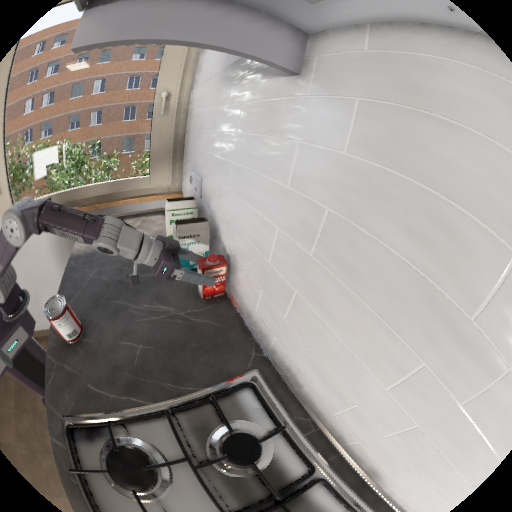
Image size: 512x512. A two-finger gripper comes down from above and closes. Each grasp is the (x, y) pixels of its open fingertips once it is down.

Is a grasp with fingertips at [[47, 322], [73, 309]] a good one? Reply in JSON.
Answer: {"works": true}

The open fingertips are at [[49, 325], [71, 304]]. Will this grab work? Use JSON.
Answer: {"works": true}

